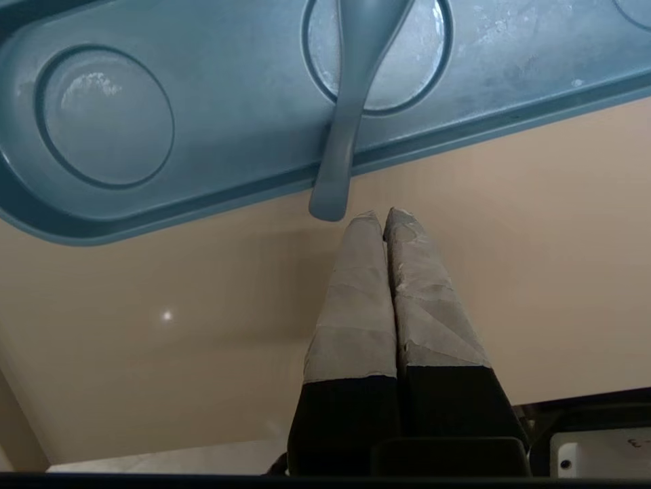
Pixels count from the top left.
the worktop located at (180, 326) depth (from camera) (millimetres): 299
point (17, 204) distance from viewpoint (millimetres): 232
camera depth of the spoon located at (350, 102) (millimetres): 220
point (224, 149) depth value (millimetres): 233
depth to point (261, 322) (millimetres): 295
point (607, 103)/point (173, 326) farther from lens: point (173, 326)
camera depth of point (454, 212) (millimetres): 263
